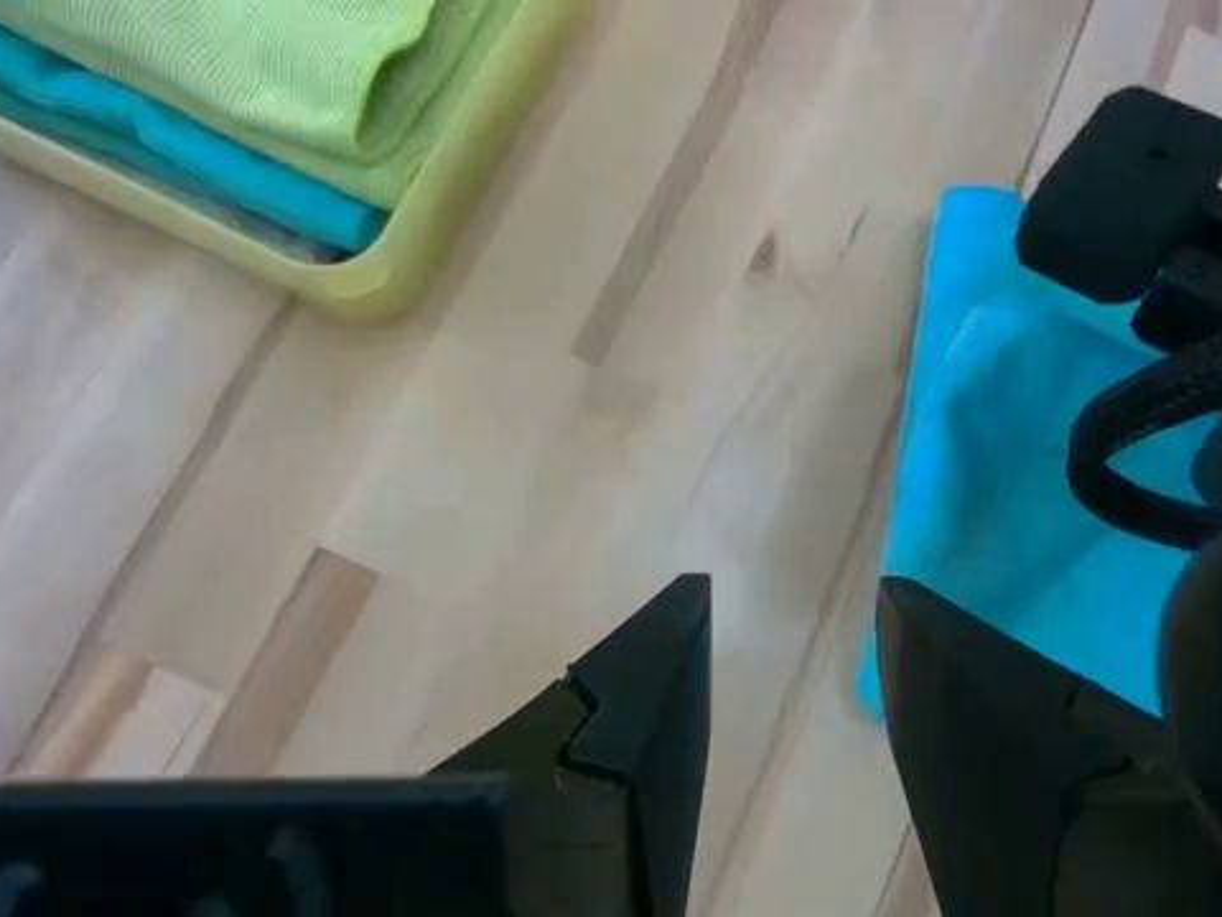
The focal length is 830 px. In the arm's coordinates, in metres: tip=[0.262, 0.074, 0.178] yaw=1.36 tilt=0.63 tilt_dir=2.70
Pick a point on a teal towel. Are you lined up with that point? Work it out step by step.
Teal towel: at (36, 87)
Where the gripper would land if lowered straight down: (669, 657)
Gap right in the picture ≈ -0.195 m
Gap up in the picture ≈ 0.163 m
Picture right, in the arm's axes = (cos(yaw), sin(yaw)) = (cos(1.36), sin(1.36)) = (0.209, 0.978)
Picture up, in the arm's axes = (-sin(yaw), cos(yaw)) = (-0.978, 0.209)
Move = gap right * picture right + gap up * picture up = -0.195 * (0.209, 0.978) + 0.163 * (-0.978, 0.209) = (-0.200, -0.157) m
Target = tip + move = (0.262, 0.074) + (-0.200, -0.157) = (0.062, -0.083) m
Distance to move = sqrt((-0.200)^2 + (-0.157)^2) = 0.254 m
Lined up (within 0.02 m)? 0.254 >= 0.02, so no
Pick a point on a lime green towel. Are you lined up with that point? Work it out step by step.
Lime green towel: at (309, 75)
Where the gripper would land if lowered straight down: (669, 657)
Gap right in the picture ≈ -0.112 m
Gap up in the picture ≈ 0.161 m
Picture right, in the arm's axes = (cos(yaw), sin(yaw)) = (cos(1.36), sin(1.36)) = (0.209, 0.978)
Picture up, in the arm's axes = (-sin(yaw), cos(yaw)) = (-0.978, 0.209)
Move = gap right * picture right + gap up * picture up = -0.112 * (0.209, 0.978) + 0.161 * (-0.978, 0.209) = (-0.181, -0.076) m
Target = tip + move = (0.262, 0.074) + (-0.181, -0.076) = (0.081, -0.002) m
Distance to move = sqrt((-0.181)^2 + (-0.076)^2) = 0.196 m
Lined up (within 0.02 m)? 0.196 >= 0.02, so no
